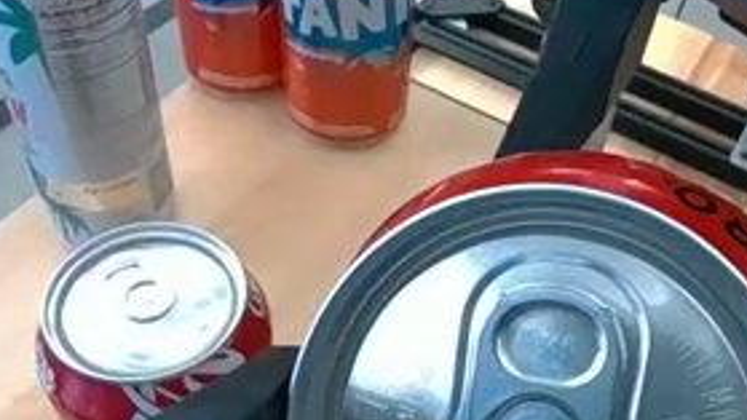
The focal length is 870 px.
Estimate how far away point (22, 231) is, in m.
0.389
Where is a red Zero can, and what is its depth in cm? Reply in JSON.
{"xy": [153, 322], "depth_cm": 23.4}
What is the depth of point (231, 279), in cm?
24.5
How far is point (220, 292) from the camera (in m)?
0.242
